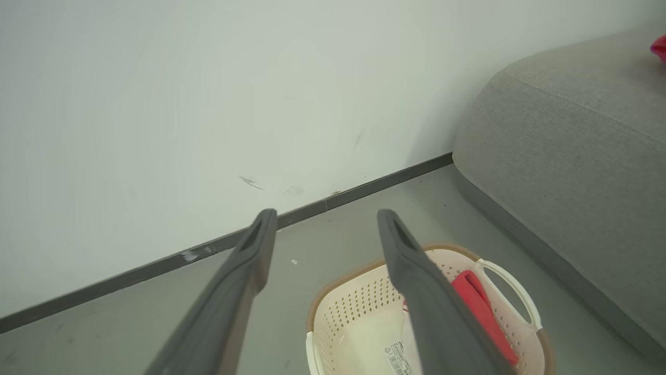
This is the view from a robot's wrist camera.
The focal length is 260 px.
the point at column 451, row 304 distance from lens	6.9 cm
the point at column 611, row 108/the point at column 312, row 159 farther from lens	the point at column 312, row 159
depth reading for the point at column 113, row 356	44.2 cm
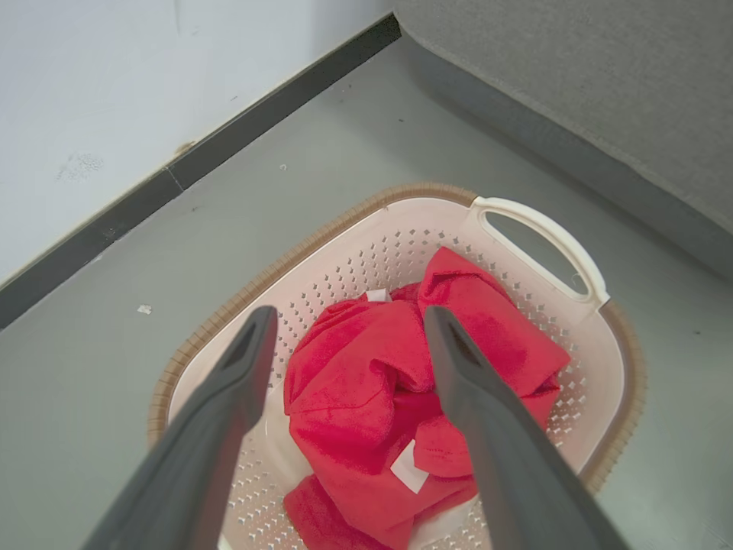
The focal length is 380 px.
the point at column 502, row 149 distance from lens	50.3 cm
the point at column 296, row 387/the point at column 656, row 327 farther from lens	the point at column 656, row 327
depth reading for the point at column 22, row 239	37.9 cm
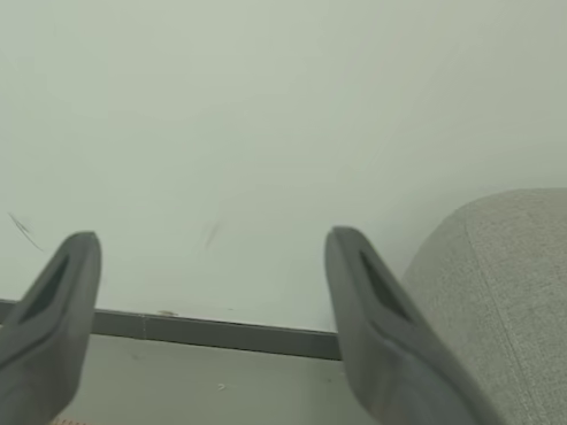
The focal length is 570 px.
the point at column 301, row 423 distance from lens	68.7 cm
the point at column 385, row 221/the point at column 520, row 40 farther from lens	the point at column 385, row 221
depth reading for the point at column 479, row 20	54.0 cm
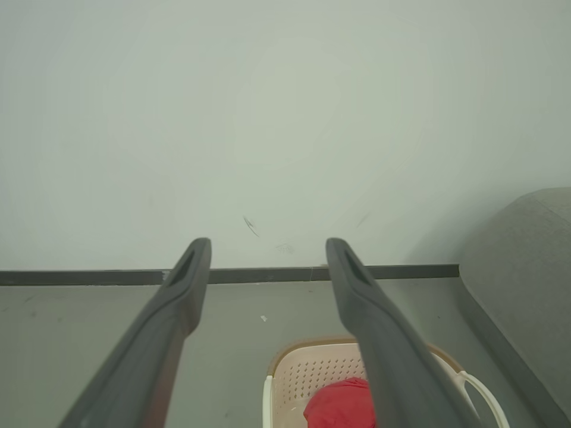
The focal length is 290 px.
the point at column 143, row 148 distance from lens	50.9 cm
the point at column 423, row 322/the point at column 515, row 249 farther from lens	the point at column 423, row 322
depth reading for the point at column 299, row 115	51.1 cm
